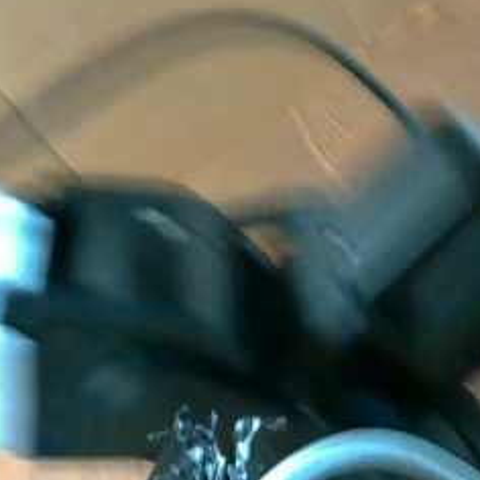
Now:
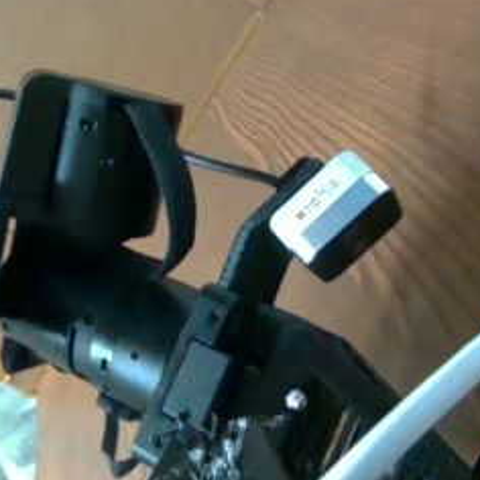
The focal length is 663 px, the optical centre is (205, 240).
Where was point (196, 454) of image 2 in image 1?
on the gripper
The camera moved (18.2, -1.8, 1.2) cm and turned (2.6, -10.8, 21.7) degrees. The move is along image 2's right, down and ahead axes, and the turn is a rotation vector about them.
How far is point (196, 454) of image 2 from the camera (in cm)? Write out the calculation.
Same point in image 1: it moves with the camera, so can't triangulate
Depth ≈ 8.8 cm
